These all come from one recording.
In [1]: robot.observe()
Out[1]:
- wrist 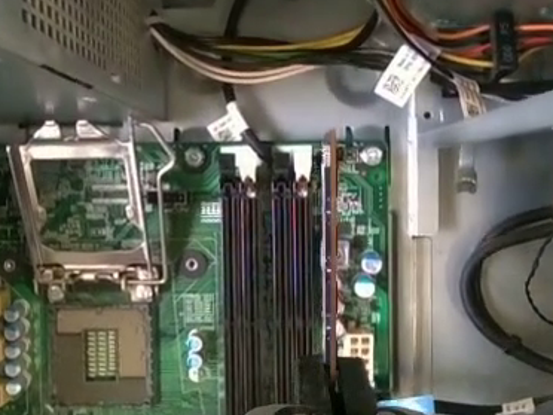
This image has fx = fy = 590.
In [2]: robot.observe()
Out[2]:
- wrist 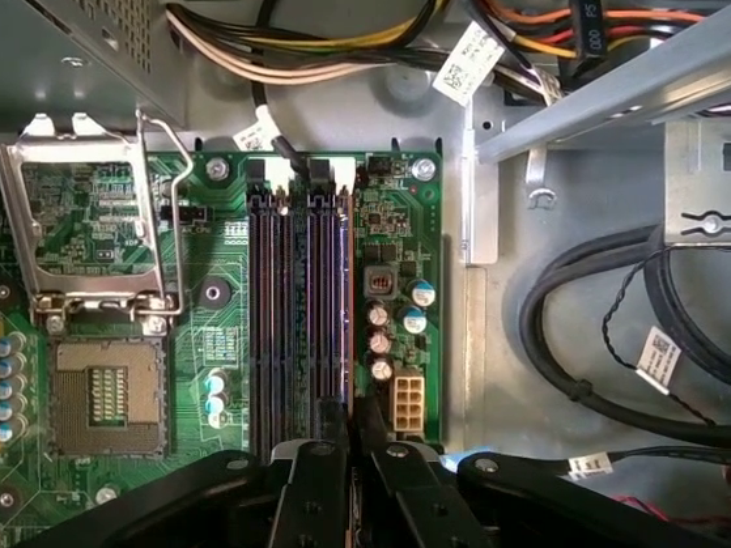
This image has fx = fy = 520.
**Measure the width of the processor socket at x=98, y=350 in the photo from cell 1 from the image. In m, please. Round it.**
Roughly 0.04 metres.

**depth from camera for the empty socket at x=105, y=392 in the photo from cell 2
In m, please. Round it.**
Estimated at 0.18 metres.

